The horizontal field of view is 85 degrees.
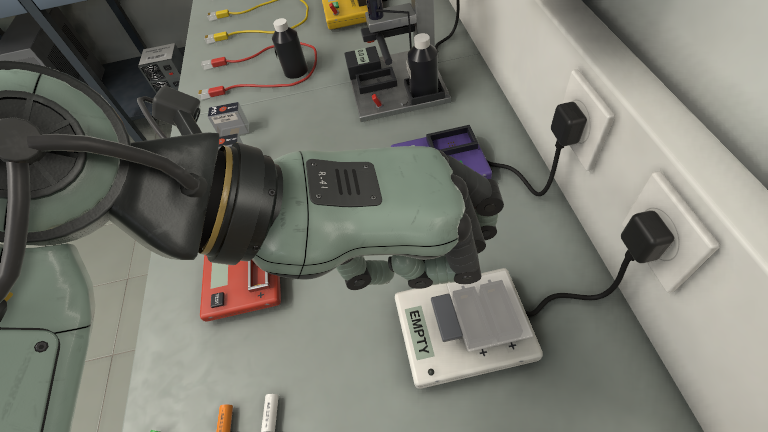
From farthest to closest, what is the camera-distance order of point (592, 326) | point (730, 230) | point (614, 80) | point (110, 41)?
point (110, 41) → point (592, 326) → point (614, 80) → point (730, 230)

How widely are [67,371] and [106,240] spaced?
189.9 centimetres

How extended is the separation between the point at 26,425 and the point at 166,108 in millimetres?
190

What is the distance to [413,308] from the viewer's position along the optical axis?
48.4 centimetres

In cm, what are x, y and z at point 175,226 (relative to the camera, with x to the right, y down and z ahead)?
(-9.3, 0.5, 18.7)

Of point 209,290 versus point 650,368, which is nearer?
point 650,368

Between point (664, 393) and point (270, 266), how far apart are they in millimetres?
431

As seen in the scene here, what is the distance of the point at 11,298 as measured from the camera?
15.7cm

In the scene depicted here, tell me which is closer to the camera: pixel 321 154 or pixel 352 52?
pixel 321 154

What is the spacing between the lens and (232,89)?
81.7cm

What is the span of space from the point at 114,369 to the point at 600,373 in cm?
154.1

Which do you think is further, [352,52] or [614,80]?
[352,52]

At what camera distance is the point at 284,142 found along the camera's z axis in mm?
711

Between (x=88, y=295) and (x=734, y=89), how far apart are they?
1.571ft

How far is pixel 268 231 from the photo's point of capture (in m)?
0.214

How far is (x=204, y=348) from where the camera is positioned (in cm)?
51.1

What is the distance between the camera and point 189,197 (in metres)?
0.190

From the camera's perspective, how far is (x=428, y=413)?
1.446 feet

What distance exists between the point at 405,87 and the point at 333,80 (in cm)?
15.1

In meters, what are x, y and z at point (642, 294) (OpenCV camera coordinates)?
(0.278, 0.084, 0.450)

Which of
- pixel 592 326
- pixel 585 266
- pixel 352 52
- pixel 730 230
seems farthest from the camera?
pixel 352 52

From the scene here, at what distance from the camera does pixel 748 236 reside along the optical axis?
312 millimetres

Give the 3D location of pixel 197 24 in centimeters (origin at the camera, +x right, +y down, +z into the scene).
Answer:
(-43.8, -44.9, 98.3)
